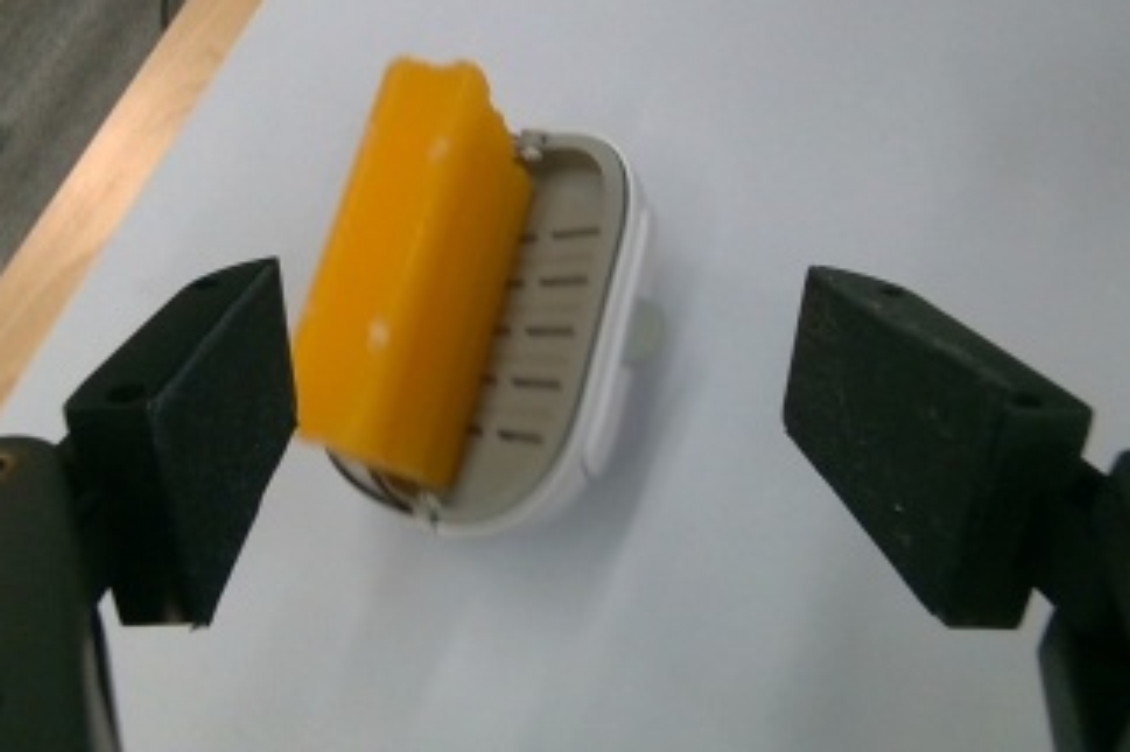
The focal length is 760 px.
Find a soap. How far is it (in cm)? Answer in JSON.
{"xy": [393, 337], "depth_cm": 20.5}
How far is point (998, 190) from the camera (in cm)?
25.9
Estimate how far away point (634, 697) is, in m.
0.23
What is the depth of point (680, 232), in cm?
27.8
